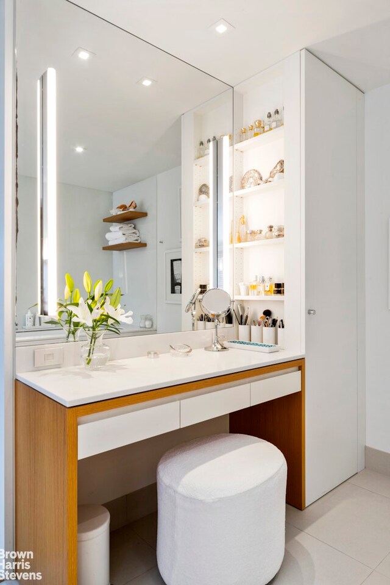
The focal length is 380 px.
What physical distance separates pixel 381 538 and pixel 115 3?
280 centimetres

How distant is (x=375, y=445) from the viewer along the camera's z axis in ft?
8.32

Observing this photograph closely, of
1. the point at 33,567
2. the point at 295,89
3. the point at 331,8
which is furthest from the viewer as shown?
the point at 295,89

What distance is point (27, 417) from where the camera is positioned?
1450mm

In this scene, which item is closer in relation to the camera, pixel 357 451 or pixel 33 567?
pixel 33 567

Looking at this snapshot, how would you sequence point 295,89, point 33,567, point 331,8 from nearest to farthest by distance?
1. point 33,567
2. point 331,8
3. point 295,89

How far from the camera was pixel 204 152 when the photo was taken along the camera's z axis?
2402 millimetres

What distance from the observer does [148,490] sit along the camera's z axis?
207cm

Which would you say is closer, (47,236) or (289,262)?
(47,236)

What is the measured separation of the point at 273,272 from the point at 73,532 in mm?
1739

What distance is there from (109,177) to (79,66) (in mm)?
534

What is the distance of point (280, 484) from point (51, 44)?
7.16 feet

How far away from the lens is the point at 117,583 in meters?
1.56

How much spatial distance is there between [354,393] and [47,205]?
7.07 ft

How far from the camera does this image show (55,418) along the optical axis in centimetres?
125

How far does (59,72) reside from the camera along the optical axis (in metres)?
1.78

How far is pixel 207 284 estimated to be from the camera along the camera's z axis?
95.1 inches

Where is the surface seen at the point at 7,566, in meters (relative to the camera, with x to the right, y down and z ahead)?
(-0.76, 1.11, 1.53)

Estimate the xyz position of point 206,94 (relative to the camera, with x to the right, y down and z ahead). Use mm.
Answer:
(71, -1240, 2367)

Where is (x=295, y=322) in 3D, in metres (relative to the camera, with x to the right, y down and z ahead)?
(0.57, 0.17, 2.13)

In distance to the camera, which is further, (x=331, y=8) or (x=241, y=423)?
(x=241, y=423)

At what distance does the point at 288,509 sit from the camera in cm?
210

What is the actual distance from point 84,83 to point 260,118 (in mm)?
1160
